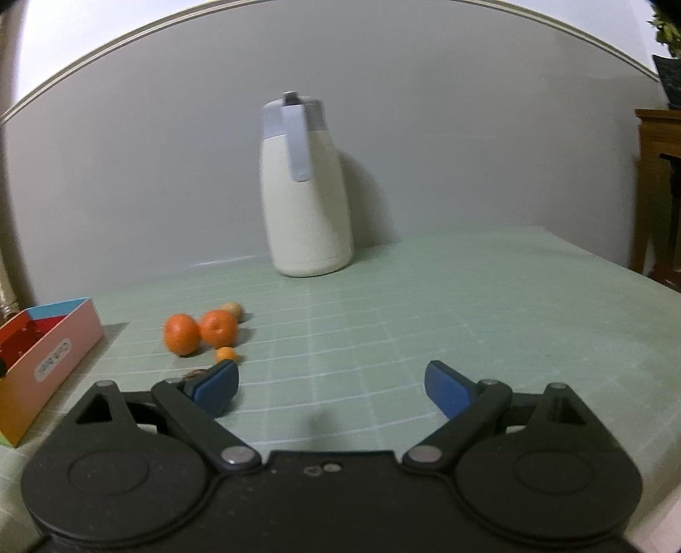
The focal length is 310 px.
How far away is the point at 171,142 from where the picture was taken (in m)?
0.509

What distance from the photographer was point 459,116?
0.525 meters

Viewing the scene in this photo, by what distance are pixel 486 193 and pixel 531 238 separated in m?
0.135

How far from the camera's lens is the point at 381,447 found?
0.178m

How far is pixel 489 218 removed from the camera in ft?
1.971

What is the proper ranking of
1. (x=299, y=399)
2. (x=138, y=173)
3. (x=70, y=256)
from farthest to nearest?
(x=70, y=256)
(x=138, y=173)
(x=299, y=399)

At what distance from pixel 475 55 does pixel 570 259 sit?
0.454m

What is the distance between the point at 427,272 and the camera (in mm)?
437

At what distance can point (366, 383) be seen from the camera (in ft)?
0.786

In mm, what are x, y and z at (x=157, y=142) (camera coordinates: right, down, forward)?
(-343, -288, 505)

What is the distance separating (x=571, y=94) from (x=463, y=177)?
425 millimetres

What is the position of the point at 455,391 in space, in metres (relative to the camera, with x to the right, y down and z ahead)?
(0.043, 0.036, 0.101)

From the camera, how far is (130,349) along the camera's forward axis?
0.328 m

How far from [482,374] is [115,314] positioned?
1.708 ft

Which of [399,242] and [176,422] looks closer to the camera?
[176,422]

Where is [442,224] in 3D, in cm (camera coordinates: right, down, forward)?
(22.1, -12.9, 60.0)

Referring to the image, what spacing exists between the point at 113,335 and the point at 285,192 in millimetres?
323

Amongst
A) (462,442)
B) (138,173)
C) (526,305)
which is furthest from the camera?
(138,173)

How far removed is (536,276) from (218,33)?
69.8 cm

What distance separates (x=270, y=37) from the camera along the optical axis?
0.451 meters

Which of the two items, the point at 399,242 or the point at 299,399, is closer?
the point at 299,399

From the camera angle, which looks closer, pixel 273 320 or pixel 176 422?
pixel 176 422

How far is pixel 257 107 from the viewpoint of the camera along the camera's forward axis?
0.502 metres
